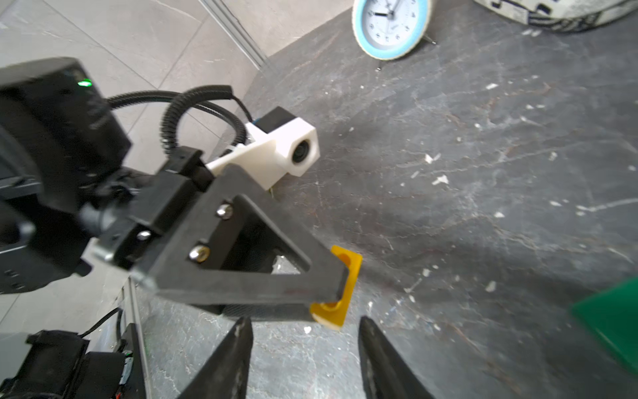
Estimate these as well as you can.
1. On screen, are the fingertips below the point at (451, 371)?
No
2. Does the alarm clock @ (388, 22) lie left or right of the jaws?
Right
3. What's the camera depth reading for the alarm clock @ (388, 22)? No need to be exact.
25 cm
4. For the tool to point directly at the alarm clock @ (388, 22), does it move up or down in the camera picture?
Up
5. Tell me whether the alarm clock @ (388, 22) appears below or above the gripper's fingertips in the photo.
Above
